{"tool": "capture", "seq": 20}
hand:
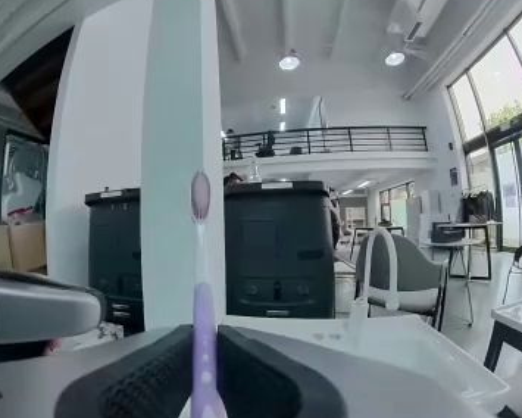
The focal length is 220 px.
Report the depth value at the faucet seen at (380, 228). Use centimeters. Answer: 59.1 centimeters
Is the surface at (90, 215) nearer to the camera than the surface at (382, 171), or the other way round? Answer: The surface at (90, 215)
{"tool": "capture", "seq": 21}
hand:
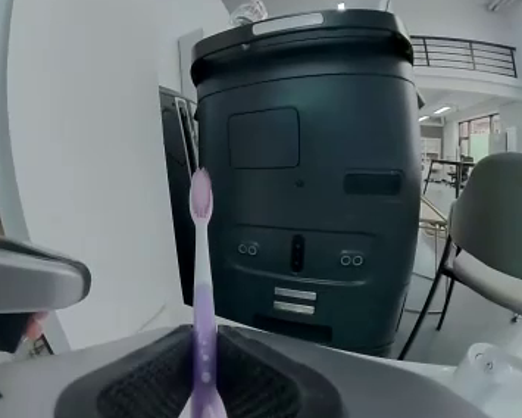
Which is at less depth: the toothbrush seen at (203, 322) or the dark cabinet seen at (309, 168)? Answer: The toothbrush
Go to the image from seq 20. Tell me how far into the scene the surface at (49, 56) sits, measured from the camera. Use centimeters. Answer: 116.3 centimeters
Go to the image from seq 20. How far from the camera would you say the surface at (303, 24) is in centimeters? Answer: 418.8 centimeters
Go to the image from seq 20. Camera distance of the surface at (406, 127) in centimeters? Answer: 558.3 centimeters
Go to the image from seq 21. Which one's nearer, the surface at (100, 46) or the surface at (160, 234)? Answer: The surface at (100, 46)
